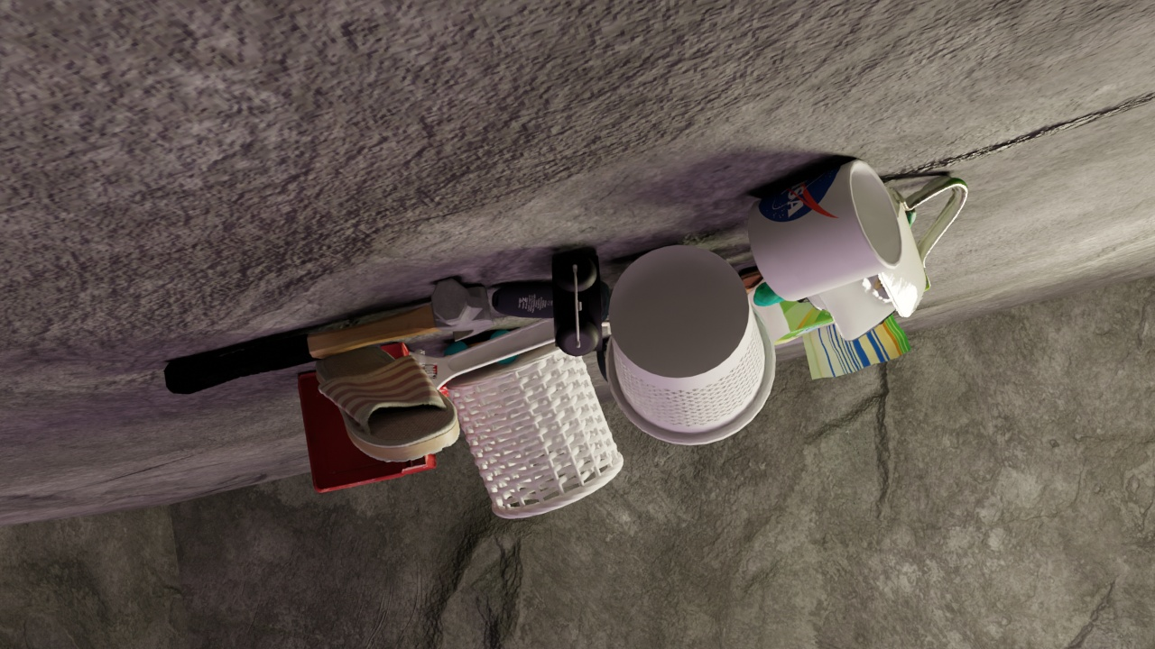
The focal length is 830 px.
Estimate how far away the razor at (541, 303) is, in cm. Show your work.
Edge pixels: (491, 297), (609, 302)
Physical size parallel to the image plane ≈ 12.1 cm
Apparent size = √((609 - 491)² + (302 - 297)²) = 118 px
Depth = focal length × physical size / apparent size = 830 × 12.1 / 118 = 85.1 cm
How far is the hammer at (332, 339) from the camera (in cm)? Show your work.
Edge pixels: (165, 368), (488, 298)
Physical size parallel to the image plane ≈ 32.5 cm
Apparent size = √((488 - 165)² + (368 - 298)²) = 330 px
Depth = focal length × physical size / apparent size = 830 × 32.5 / 330 = 81.7 cm
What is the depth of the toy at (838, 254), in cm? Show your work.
Edge pixels: (748, 237), (909, 230)
Physical size parallel to the image plane ≈ 17.7 cm
Apparent size = √((909 - 748)² + (237 - 230)²) = 161 px
Depth = focal length × physical size / apparent size = 830 × 17.7 / 161 = 91.2 cm
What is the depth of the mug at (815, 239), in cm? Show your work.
Edge pixels: (753, 258), (894, 206)
Physical size parallel to the image plane ≈ 12.5 cm
Apparent size = √((894 - 753)² + (258 - 206)²) = 150 px
Depth = focal length × physical size / apparent size = 830 × 12.5 / 150 = 69.2 cm
